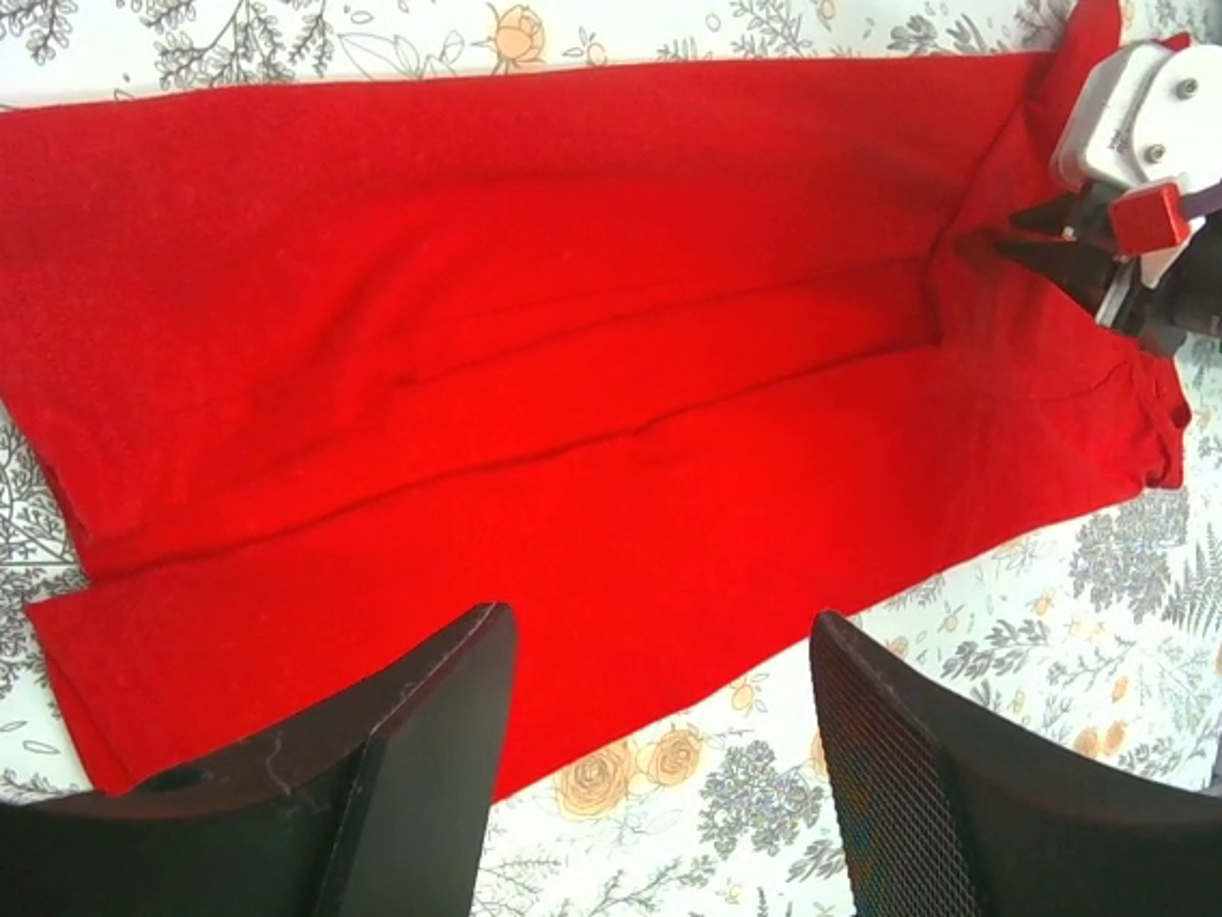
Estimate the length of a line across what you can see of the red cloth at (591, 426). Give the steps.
Actual size ≈ 24.8 cm
Edges: (555, 75), (623, 733)
Apparent size = √((623 - 555)² + (733 - 75)²) = 662 px
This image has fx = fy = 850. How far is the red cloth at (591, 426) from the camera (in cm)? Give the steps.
Depth = focal length · actual size / apparent size = 850 · 24.8 / 662 = 31.8 cm
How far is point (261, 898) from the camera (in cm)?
6.0
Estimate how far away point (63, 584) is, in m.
0.235
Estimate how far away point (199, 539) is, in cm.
24.8
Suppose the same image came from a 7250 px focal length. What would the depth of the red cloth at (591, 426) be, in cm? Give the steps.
Depth = focal length · actual size / apparent size = 7250 · 24.8 / 662 = 271.6 cm
